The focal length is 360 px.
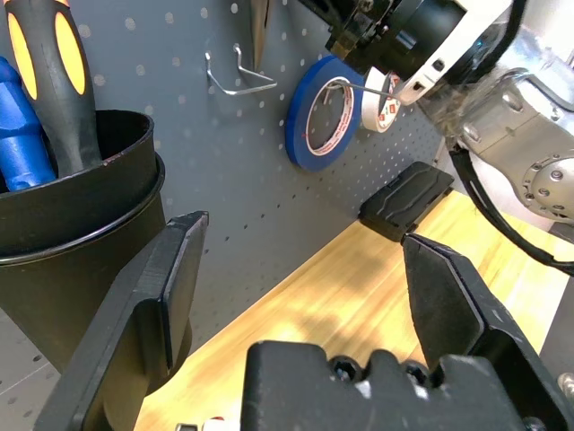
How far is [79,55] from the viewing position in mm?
151

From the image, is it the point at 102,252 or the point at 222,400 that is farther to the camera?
the point at 222,400

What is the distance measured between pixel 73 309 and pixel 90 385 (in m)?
0.084

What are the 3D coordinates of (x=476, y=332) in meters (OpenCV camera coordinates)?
(0.044, 0.026, 0.079)

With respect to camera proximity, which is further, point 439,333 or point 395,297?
point 395,297

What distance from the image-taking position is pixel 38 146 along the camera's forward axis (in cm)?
15.1

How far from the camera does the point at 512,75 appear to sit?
0.186 m

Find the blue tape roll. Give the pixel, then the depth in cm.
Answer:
[314, 111], 33.3 cm

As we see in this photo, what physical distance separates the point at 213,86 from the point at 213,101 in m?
0.010

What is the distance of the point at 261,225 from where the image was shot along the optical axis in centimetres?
35.4

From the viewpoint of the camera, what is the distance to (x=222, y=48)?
0.246m

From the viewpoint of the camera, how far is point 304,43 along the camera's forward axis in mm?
301

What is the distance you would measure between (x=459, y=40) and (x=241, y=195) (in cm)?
20.2

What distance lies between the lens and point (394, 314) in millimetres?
426

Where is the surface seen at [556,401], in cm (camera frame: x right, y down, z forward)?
(4.9, 3.3, 6.3)

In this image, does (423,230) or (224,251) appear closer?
(224,251)

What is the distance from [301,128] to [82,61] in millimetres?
203

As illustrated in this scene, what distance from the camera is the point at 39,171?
151mm
